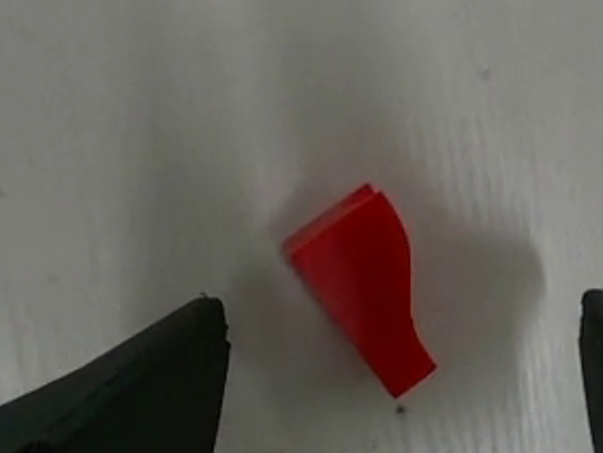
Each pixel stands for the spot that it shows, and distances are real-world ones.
the spot at pixel (131, 407) to the spot at pixel (242, 334) dist ... 0.052 meters.
camera range to the spot at pixel (377, 20) ... 0.150 meters.
distance camera to the spot at pixel (199, 295) ... 0.156 meters.
est. distance the spot at pixel (122, 351) to the spot at pixel (199, 295) ... 0.036 meters.
farther from lens, the spot at pixel (122, 351) or the spot at pixel (16, 112) ... The spot at pixel (16, 112).
depth to the spot at pixel (242, 334) ... 0.158 meters.
the spot at pixel (165, 375) z-depth ... 0.120 meters.
the spot at pixel (131, 407) z distance from camera ... 0.107 meters.
